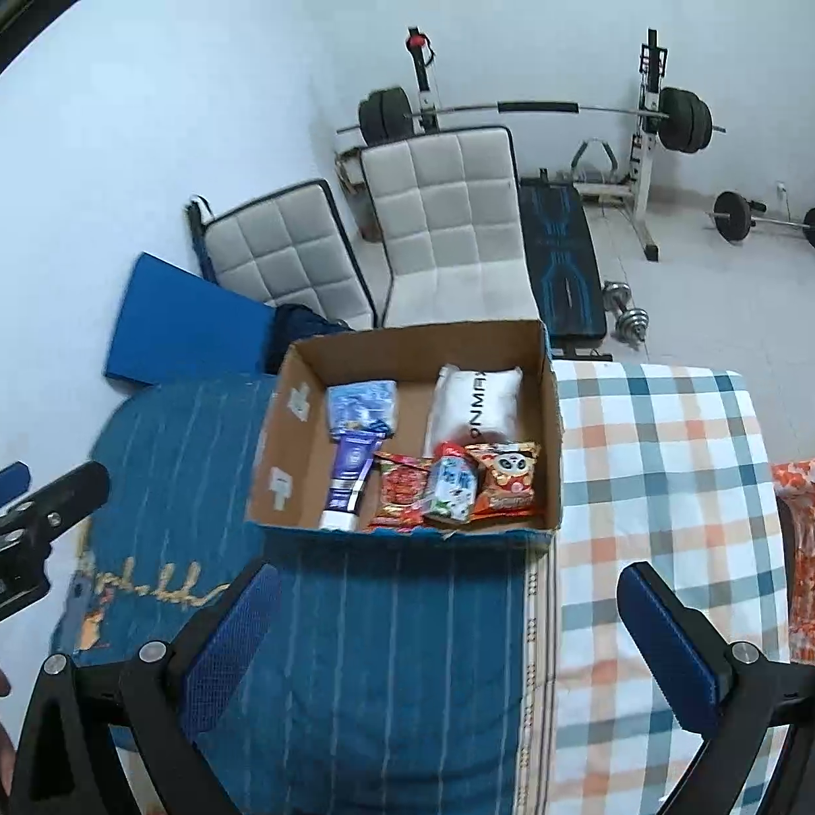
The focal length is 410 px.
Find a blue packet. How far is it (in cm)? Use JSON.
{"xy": [364, 406], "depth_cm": 55.6}
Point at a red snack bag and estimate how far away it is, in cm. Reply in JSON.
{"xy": [507, 495], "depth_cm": 45.2}
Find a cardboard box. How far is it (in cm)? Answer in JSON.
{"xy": [294, 450], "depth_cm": 53.5}
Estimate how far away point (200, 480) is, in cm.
58.0
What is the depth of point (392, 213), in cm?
100.1
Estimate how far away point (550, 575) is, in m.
0.46
